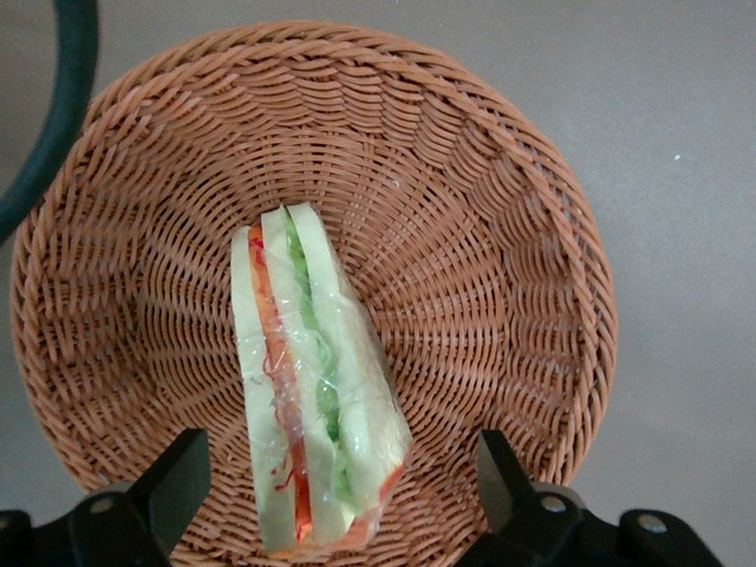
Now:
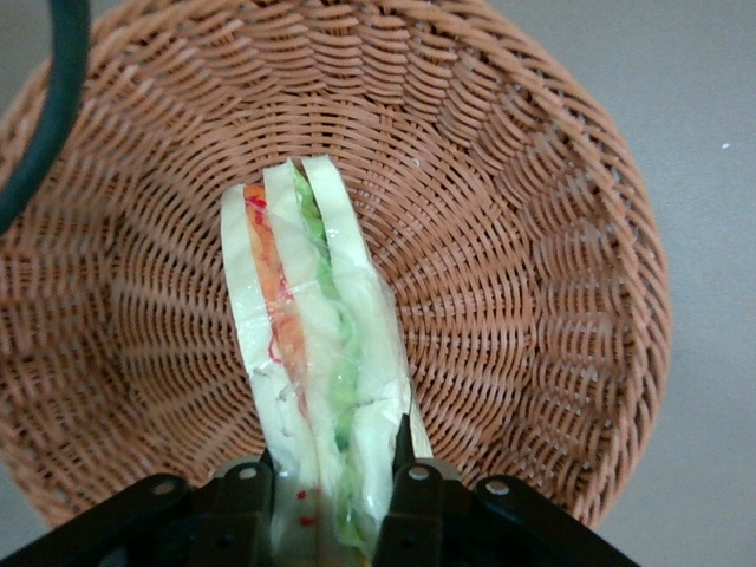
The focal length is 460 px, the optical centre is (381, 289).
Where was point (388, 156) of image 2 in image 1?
[371, 180]
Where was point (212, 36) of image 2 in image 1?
[213, 87]
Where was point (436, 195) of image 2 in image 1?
[415, 212]
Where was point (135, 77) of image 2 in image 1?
[149, 124]
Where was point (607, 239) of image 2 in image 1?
[559, 252]
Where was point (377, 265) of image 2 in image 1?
[363, 278]
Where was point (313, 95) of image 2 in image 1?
[304, 127]
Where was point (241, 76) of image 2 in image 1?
[240, 116]
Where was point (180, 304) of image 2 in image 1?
[196, 313]
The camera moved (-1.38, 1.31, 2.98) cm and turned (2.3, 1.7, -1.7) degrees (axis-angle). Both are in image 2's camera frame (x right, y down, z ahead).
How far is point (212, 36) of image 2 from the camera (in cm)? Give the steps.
Match in image 1: (213, 87)
Lens distortion: small
With the camera's turn undone = (213, 87) rotated by (-2.3, -1.7, 1.7) degrees = (206, 102)
Parallax in y = 102 − 36 = 66 px
Pixels from centre = 102 − 289 = -187 px
Depth = (focal length × move down − pixels from centre × move ahead) ÷ parallax = (460 × 1.31 − (-187) × 2.98) ÷ 66 = (602.6 − (-557.26)) ÷ 66 = 1159.86 ÷ 66 = 17.6 cm
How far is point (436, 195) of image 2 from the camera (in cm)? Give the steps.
Match in image 1: (415, 212)
Lens distortion: small
With the camera's turn undone = (415, 212) rotated by (-2.3, -1.7, 1.7) degrees = (403, 232)
Parallax in y = 232 − 195 = 37 px
Pixels from centre = 232 − 289 = -57 px
Depth = (focal length × move down − pixels from centre × move ahead) ÷ parallax = (460 × 1.31 − (-57) × 2.98) ÷ 37 = (602.6 − (-169.86)) ÷ 37 = 772.46 ÷ 37 = 20.9 cm
